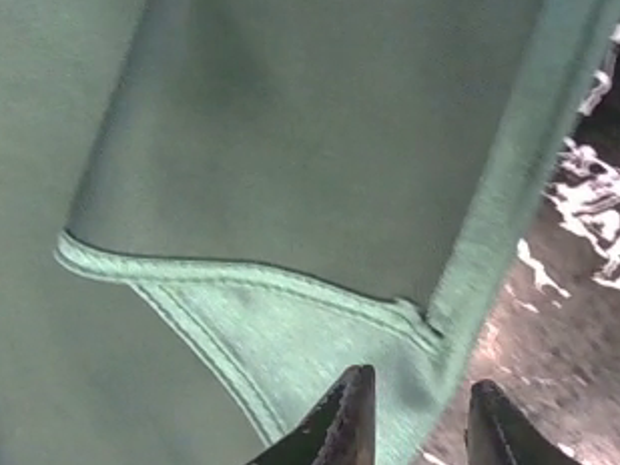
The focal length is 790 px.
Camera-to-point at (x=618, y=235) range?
approximately 16.8 cm
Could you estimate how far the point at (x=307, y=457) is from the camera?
approximately 10.0 cm
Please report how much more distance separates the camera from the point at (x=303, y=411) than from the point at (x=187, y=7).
approximately 4.3 cm
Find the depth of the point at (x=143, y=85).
approximately 18.2 cm
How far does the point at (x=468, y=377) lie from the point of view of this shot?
approximately 19.7 cm
